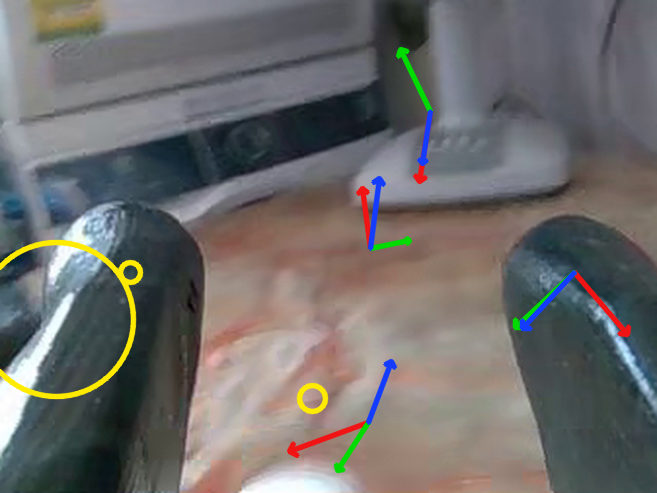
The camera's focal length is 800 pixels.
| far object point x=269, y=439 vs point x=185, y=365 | point x=269, y=439 |
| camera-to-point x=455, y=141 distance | 854 mm |
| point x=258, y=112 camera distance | 1072 mm |
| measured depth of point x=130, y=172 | 983 mm |
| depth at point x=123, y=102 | 973 mm |
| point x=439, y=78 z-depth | 912 mm |
